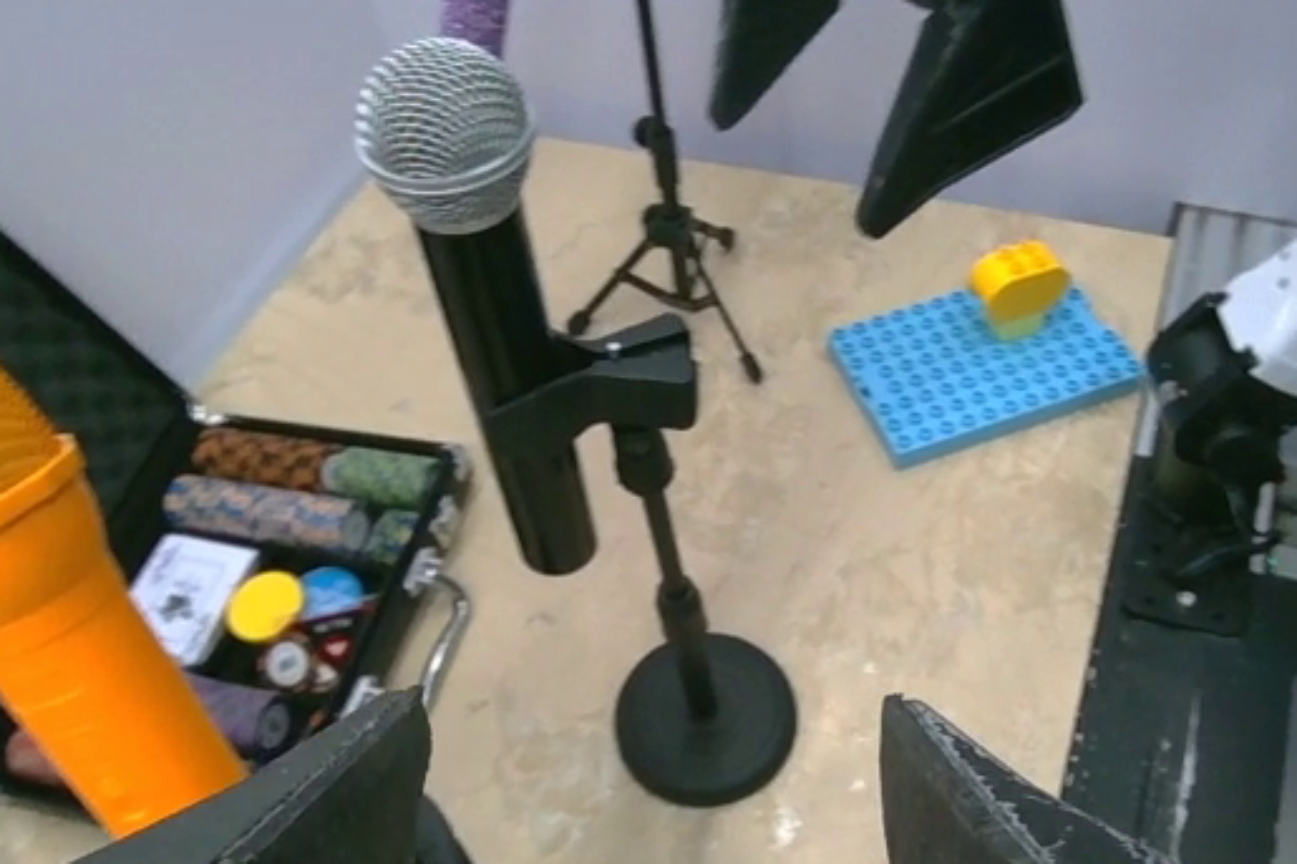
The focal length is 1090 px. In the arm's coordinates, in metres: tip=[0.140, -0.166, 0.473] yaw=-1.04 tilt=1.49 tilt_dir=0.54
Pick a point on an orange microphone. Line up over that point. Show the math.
Orange microphone: at (1, 583)
Spot straight below the gripper: below the image
Error right in the image: about -0.146 m
Error up in the image: about 0.059 m
Image right, in the arm's axes = (cos(yaw), sin(yaw)) = (cos(-1.04), sin(-1.04)) = (0.506, -0.862)
Image up, in the arm's axes = (-sin(yaw), cos(yaw)) = (0.862, 0.506)
Move = error right * image right + error up * image up = -0.146 * (0.506, -0.862) + 0.059 * (0.862, 0.506) = (-0.023, 0.156) m
Goal = tip + move = (0.140, -0.166) + (-0.023, 0.156) = (0.117, -0.010) m
Length of the move = sqrt((-0.023)^2 + 0.156^2) = 0.158 m
Lined up before the move (within 0.02 m)? 0.158 >= 0.02, so no
